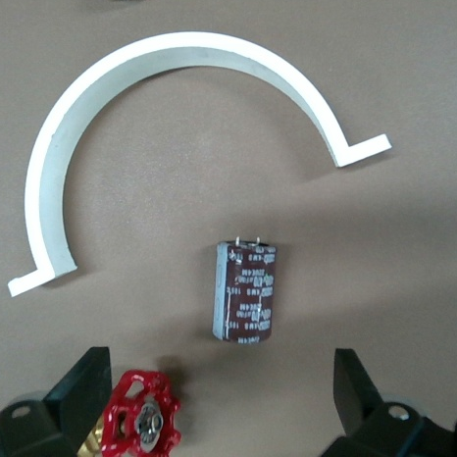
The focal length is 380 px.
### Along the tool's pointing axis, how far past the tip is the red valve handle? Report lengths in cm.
0.9 cm

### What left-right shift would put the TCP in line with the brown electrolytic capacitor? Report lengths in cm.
right: 1.0 cm

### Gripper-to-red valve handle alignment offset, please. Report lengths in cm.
left: 3.9 cm, then down: 3.1 cm

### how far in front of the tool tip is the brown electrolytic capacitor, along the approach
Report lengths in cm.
1.5 cm

